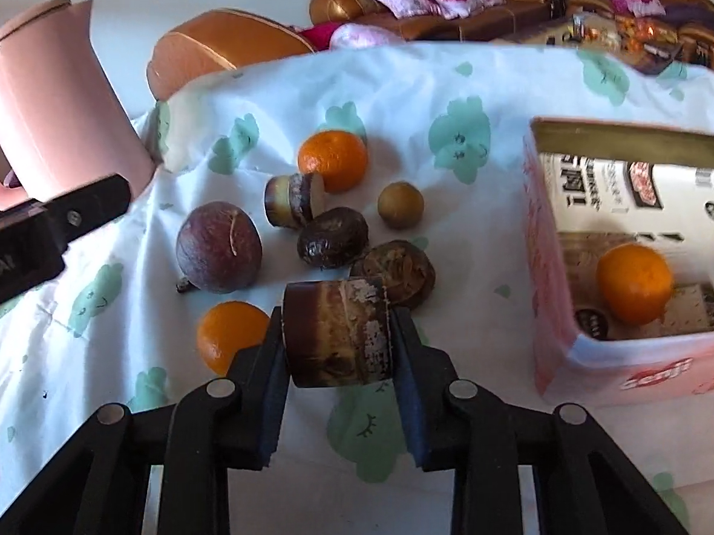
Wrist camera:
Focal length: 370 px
Not the length, the width: how wide is the small brownish fruit located at (x=399, y=202)?
A: 5.1 cm B: 2.6 cm C: 1.3 cm D: 9.9 cm
B
Can you tell me whether the pink pitcher or the orange located at (x=234, y=325) is closer to the camera?
A: the orange B: the pink pitcher
A
Let me know the depth of the pink box.
A: 20.6 cm B: 9.6 cm
B
